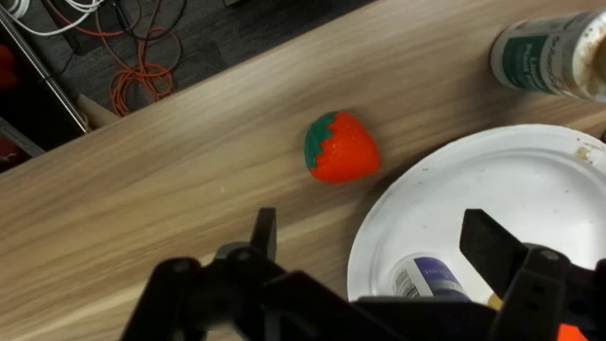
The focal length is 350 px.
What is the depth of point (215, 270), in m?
0.114
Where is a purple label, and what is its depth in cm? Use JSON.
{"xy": [428, 276], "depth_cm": 23.8}
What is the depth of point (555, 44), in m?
0.166
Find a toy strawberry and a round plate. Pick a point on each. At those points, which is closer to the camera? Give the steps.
Toy strawberry: at (345, 149), depth ≈ 20.4 cm
Round plate: at (417, 198), depth ≈ 24.5 cm
Comparison: 20.4 < 24.5
Answer: toy strawberry
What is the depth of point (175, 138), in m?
0.244
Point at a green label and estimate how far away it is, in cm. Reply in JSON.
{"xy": [528, 59], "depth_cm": 18.7}
